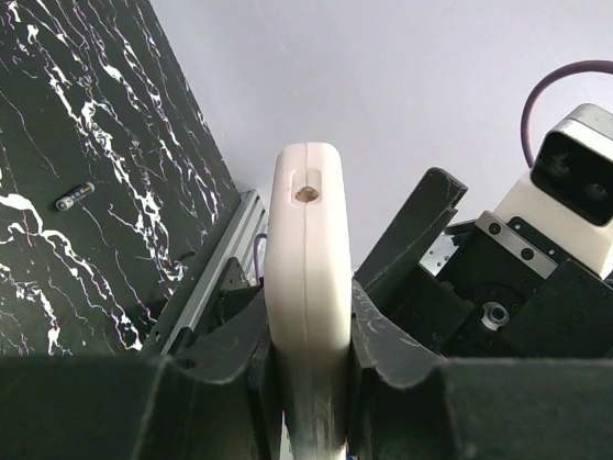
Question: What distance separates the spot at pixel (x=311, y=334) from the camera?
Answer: 8.0 centimetres.

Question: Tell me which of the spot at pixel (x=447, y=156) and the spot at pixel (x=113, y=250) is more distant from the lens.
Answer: The spot at pixel (x=447, y=156).

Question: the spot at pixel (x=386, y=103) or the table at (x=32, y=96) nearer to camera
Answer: The table at (x=32, y=96).

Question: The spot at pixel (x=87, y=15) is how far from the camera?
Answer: 46.7 centimetres.

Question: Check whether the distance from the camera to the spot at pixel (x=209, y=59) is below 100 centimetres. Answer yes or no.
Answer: Yes.

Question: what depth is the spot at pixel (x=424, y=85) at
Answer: 69.5 centimetres.

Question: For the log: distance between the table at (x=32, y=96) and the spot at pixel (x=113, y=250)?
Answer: 15.0 centimetres.

